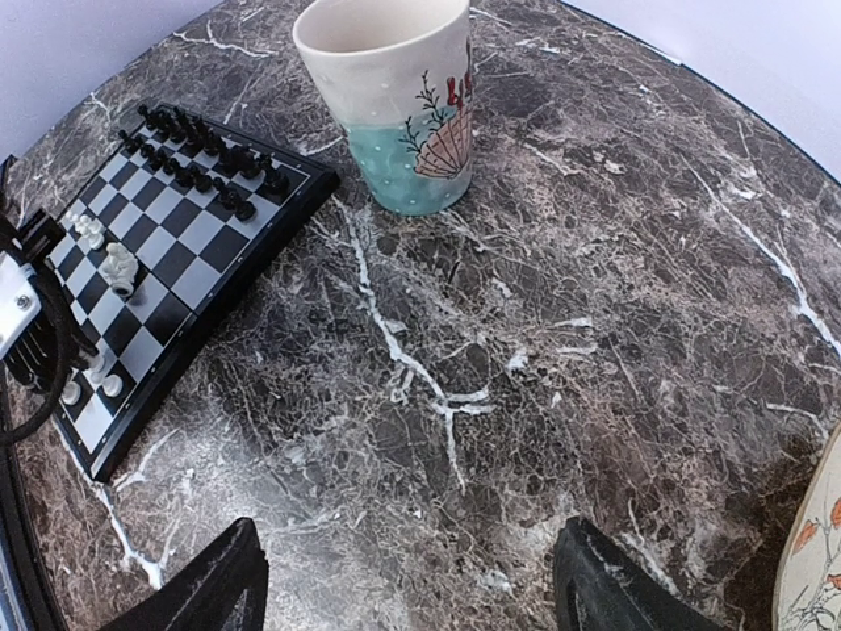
How far are the tips of the gripper jaws from the mug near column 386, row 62, in centimetres? -> 18.5 cm
